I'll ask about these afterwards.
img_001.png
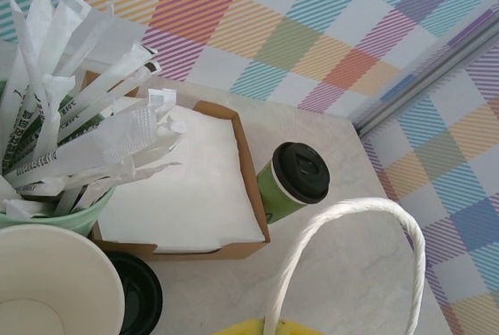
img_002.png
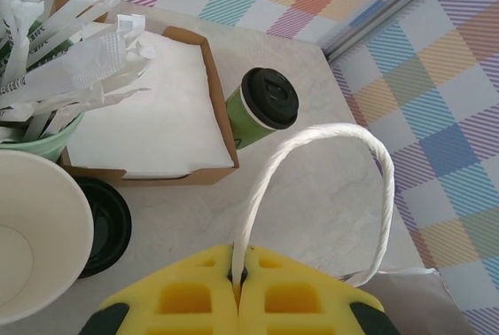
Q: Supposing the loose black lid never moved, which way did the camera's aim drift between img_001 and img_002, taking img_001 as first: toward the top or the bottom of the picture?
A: The bottom
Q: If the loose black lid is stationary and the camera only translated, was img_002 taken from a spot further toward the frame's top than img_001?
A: No
